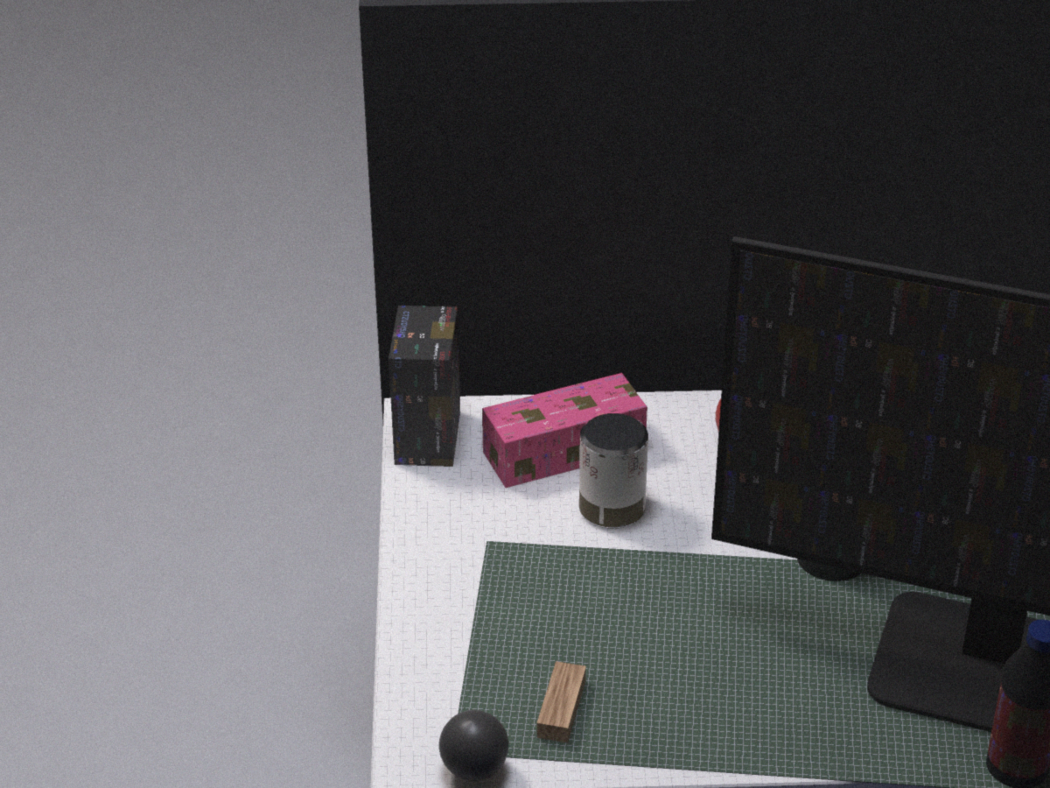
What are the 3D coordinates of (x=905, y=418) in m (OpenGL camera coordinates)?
(0.357, -0.023, -1.900)

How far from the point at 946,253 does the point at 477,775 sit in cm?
94.8

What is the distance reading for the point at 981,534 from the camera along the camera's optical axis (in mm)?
1947

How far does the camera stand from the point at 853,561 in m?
2.021

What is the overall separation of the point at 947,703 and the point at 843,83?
2.407ft

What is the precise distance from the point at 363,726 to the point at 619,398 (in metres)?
1.108

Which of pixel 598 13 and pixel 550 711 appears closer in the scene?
pixel 550 711

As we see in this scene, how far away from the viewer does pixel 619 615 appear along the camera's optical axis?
2.118 metres

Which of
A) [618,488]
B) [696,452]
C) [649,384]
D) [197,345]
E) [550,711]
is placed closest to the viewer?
[550,711]

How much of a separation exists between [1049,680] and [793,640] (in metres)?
0.314

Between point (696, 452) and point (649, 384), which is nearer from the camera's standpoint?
point (696, 452)

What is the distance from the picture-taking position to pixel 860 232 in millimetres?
2437

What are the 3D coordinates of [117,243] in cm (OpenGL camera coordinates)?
(-87.6, 32.3, -434.8)

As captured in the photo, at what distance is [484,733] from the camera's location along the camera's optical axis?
1899mm

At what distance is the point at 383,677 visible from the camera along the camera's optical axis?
2.048m

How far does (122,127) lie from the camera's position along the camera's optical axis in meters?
4.750

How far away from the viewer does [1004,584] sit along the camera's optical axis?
6.473 ft

